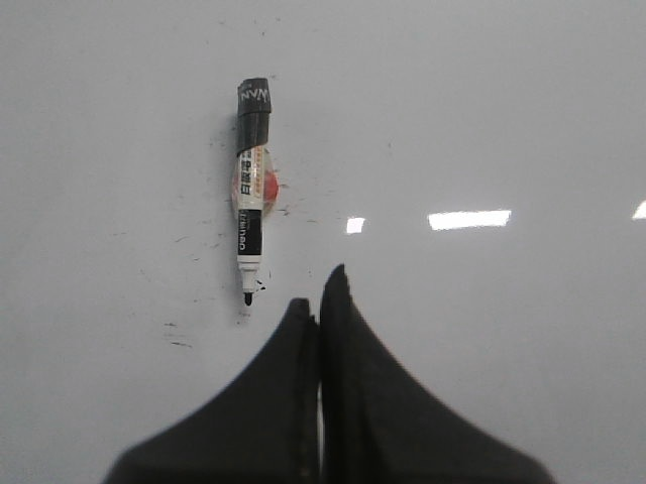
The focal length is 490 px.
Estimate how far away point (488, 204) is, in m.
0.326
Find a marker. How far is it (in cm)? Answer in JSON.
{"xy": [250, 186], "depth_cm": 29.7}
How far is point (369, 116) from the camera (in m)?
0.334
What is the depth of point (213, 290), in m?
0.312
